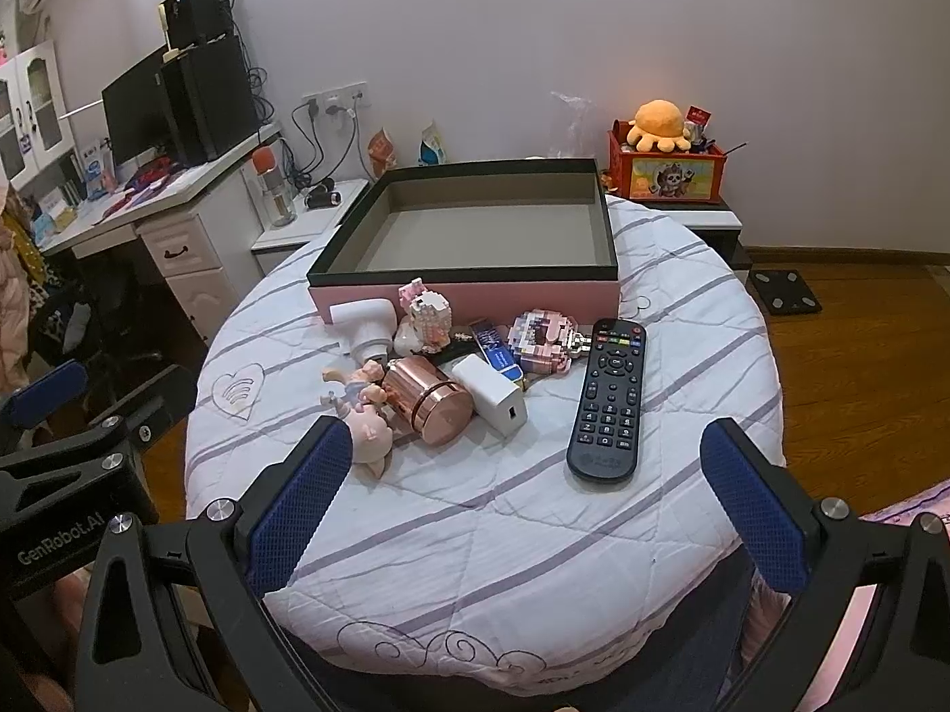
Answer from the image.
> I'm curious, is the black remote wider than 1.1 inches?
yep
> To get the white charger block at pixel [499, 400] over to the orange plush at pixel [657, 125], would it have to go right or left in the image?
right
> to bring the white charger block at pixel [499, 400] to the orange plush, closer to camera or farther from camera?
farther
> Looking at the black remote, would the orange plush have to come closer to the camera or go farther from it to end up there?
closer
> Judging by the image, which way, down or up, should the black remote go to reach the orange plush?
up
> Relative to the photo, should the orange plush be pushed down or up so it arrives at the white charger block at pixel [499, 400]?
down
